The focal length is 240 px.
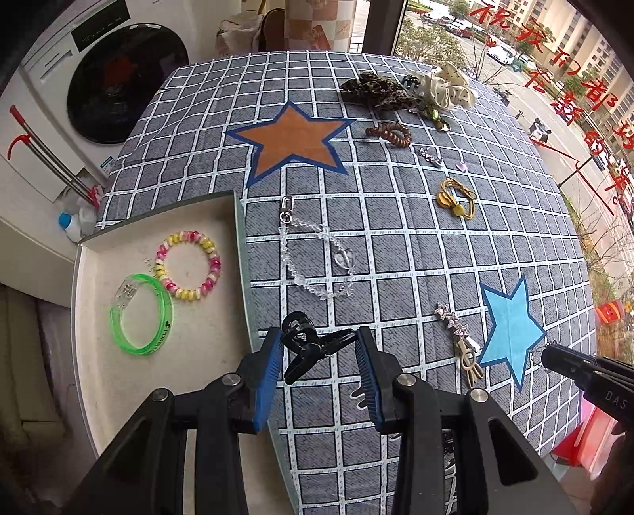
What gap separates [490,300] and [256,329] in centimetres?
23.4

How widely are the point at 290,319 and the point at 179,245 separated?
159 millimetres

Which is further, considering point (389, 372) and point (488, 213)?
point (488, 213)

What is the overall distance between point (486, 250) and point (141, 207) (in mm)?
407

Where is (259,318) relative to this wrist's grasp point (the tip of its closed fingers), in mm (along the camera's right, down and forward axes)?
(-50, 6, 69)

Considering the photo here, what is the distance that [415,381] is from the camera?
0.07 meters

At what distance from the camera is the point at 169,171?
24.2 cm

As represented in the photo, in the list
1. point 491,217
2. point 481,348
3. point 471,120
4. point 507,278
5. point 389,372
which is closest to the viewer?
point 389,372

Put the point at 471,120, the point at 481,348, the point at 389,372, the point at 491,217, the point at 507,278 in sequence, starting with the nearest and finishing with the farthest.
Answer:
the point at 389,372 → the point at 481,348 → the point at 507,278 → the point at 491,217 → the point at 471,120

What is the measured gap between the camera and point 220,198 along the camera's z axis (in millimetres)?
200

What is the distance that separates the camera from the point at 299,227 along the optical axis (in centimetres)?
22.6

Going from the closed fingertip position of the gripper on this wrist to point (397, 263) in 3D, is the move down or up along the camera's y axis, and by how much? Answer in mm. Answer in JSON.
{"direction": "up", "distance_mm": 41}

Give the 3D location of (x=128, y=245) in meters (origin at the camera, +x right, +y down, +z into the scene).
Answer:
(-0.210, -0.028, 0.209)

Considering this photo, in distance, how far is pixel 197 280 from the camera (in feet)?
0.66

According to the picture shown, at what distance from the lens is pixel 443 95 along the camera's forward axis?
0.25 metres

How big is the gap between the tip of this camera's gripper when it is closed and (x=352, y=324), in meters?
0.08

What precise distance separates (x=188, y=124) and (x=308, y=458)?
0.42m

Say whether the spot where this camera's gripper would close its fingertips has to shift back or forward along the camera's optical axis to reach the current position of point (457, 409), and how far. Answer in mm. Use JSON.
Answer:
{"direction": "back", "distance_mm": 68}

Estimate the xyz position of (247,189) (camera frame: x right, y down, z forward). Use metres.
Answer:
(-0.075, -0.084, 0.237)

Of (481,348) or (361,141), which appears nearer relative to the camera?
(481,348)

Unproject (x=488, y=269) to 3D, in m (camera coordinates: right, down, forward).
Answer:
(0.186, -0.001, 0.223)

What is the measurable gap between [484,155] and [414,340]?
30.1 centimetres

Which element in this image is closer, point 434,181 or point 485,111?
point 434,181

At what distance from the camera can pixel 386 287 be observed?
0.21 m

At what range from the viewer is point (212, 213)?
8.40 inches

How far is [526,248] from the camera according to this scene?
23.6 cm

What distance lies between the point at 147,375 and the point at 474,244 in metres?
0.36
